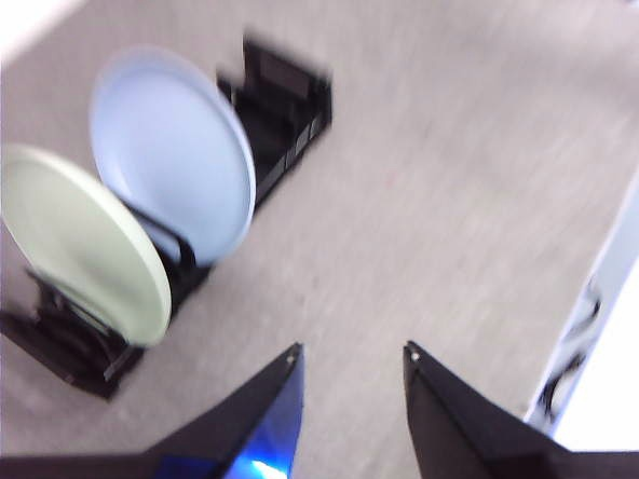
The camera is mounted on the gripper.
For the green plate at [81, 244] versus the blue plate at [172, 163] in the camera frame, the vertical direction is down.
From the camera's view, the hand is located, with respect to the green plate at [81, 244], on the right.
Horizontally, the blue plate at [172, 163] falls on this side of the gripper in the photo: left
